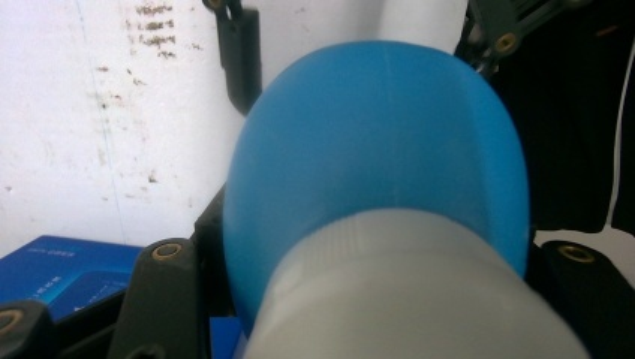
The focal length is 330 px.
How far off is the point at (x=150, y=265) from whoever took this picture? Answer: 7.9 cm
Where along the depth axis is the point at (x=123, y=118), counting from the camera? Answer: 28.8 cm
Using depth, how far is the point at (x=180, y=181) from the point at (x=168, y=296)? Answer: 25.7 cm
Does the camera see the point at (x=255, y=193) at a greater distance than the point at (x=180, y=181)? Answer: no
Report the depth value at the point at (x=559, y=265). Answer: 7.6 cm
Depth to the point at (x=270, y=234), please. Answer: 8.0 cm
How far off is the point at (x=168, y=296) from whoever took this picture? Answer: 7.0 cm
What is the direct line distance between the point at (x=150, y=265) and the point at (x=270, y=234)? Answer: 3.0 cm
